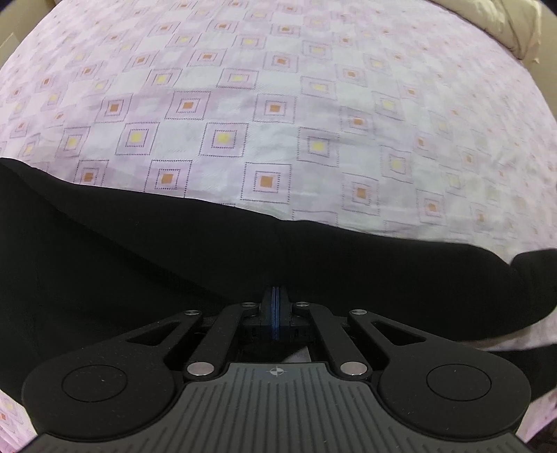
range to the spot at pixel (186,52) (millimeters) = 243
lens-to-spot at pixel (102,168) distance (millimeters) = 200
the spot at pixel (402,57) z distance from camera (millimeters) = 287
